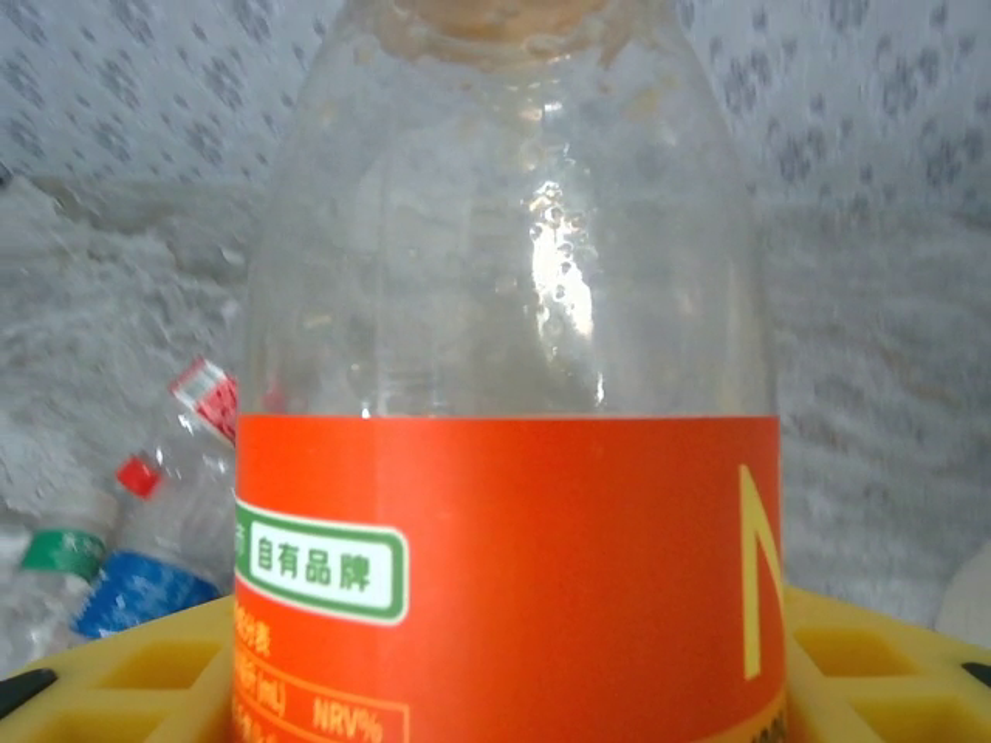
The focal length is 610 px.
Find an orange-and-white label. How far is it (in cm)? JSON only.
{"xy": [456, 581], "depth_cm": 4.8}
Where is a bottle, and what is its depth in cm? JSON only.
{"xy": [507, 537], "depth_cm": 4.9}
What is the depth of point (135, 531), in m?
0.415
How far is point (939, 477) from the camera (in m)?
0.376
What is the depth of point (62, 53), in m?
0.571
